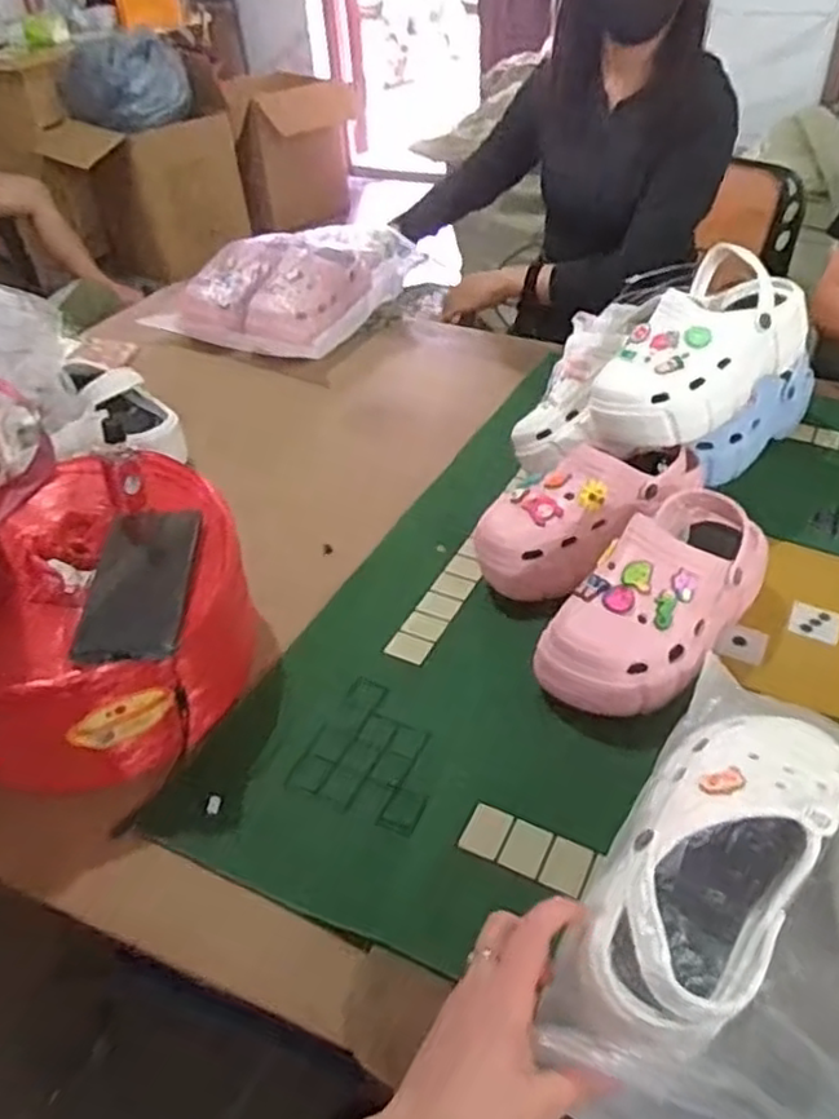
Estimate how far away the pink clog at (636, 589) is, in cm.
71.8
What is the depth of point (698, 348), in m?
0.789
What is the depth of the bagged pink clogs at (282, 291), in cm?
129.7
